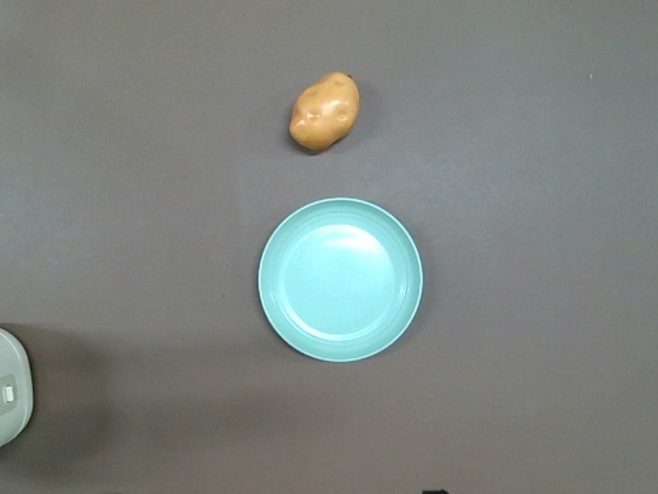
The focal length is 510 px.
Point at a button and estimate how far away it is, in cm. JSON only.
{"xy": [8, 391], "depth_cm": 58.5}
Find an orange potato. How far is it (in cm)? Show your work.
Pixel: (323, 110)
Edge pixels: (292, 135), (358, 89)
Size in pixels = √((358 - 292)² + (135 - 89)²) = 80 px
Physical size ≈ 9.1 cm
Distance = focal length · physical size / size in pixels = 510 · 9.1 / 80 = 58.0 cm
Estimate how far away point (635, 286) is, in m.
0.624
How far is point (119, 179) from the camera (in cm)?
62.4
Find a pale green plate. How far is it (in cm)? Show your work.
Pixel: (342, 279)
Edge pixels: (257, 279), (423, 279)
Size in pixels = 423 - 257 = 166 px
Physical size ≈ 20.1 cm
Distance = focal length · physical size / size in pixels = 510 · 20.1 / 166 = 61.8 cm
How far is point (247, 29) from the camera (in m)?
0.600
